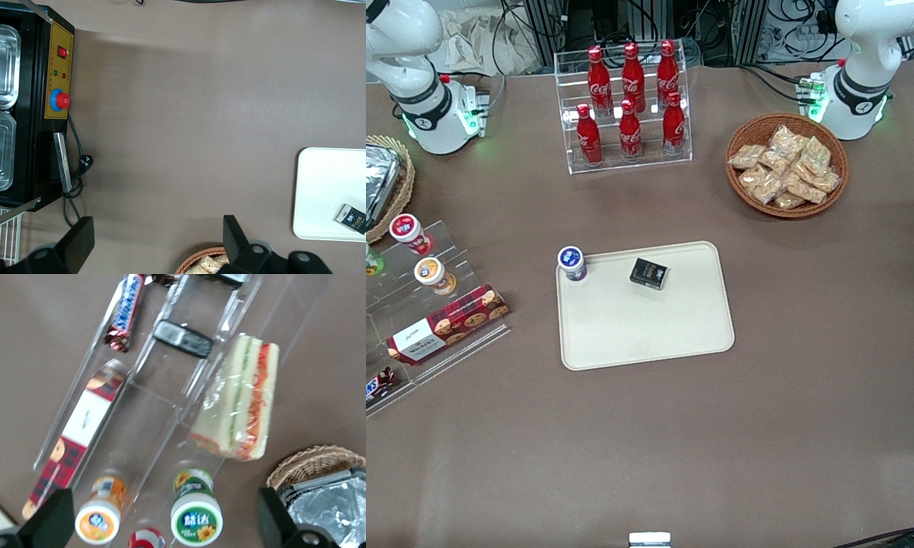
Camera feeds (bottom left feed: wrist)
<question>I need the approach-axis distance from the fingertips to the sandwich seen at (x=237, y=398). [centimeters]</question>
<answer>around 16.5 centimeters</answer>
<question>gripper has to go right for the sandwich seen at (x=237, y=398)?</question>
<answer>yes</answer>
